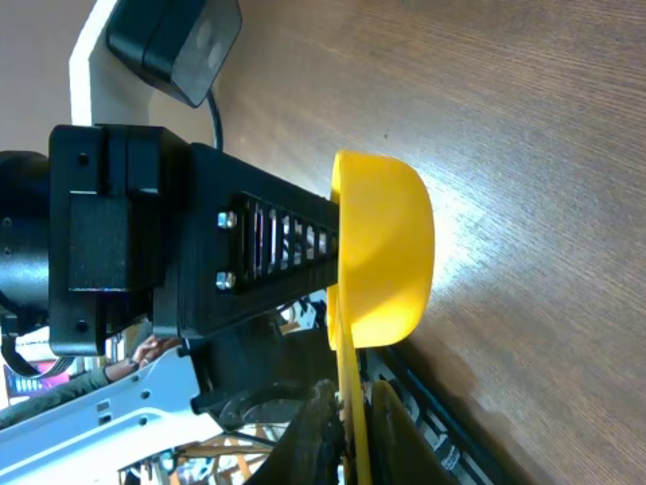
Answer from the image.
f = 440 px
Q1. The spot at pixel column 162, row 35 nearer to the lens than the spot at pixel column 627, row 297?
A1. yes

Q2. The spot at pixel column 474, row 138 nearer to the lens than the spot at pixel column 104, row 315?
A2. no

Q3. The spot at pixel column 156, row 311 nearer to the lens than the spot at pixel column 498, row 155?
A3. yes

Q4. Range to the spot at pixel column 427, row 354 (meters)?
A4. about 0.369 m

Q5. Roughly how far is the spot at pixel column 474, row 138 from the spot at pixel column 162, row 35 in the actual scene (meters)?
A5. about 0.231 m

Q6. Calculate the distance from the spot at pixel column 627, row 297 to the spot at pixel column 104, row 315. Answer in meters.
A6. about 0.251 m

